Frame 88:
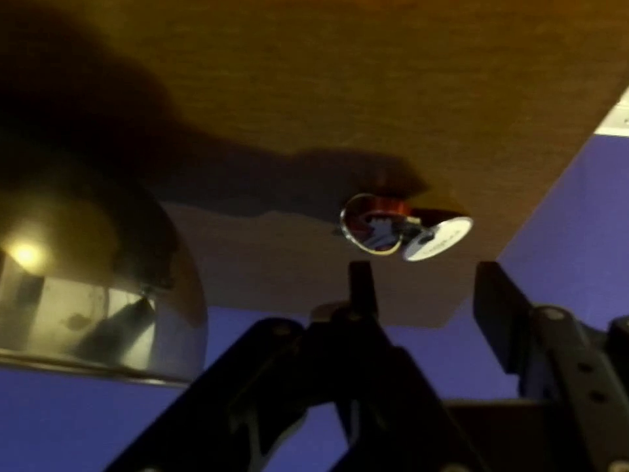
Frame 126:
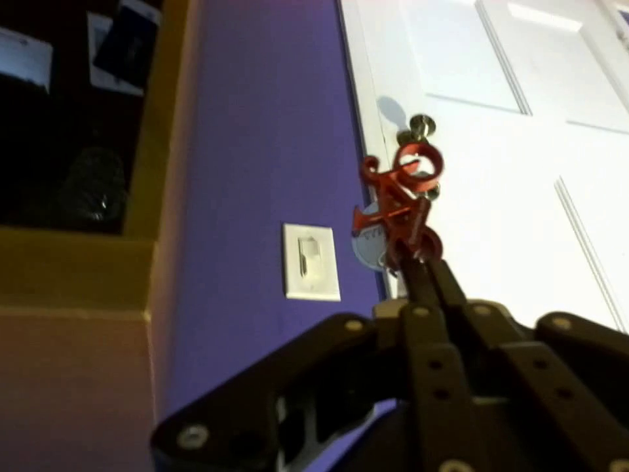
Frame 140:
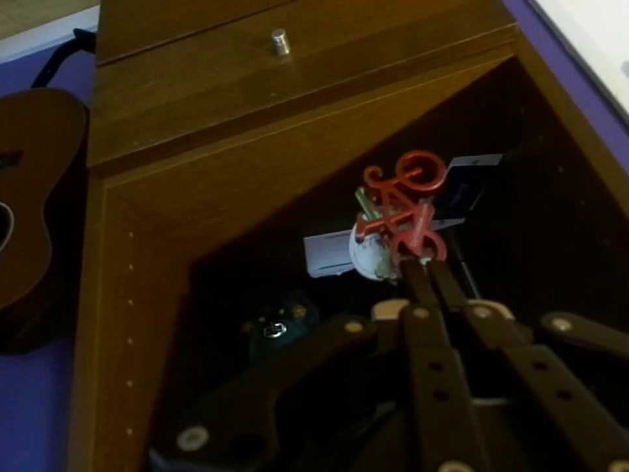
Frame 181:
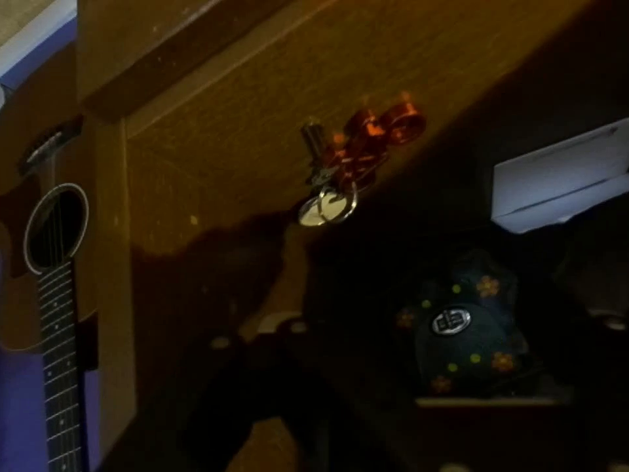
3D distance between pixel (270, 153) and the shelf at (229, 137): 0.9 in
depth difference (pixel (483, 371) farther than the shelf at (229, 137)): 4.6 in
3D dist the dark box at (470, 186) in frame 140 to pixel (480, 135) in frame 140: 2.8 in
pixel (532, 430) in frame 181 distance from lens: 3.4 in
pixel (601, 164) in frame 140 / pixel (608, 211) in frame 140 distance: 1.2 in
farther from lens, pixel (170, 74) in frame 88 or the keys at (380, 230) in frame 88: the keys at (380, 230) in frame 88
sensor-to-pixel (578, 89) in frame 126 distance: 47.7 in
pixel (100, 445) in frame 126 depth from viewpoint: 12.3 in
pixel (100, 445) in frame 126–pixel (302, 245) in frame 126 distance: 17.2 in
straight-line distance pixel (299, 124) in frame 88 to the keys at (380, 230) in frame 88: 2.2 in
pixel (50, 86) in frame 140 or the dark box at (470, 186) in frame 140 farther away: pixel (50, 86) in frame 140
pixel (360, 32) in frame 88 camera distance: 3.9 in
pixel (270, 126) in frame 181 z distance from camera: 8.2 in
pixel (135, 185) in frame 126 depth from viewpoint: 8.5 in
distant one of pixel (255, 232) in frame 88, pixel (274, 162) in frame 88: pixel (255, 232) in frame 88
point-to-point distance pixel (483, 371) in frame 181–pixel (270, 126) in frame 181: 9.0 in
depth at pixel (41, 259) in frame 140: 27.9 in
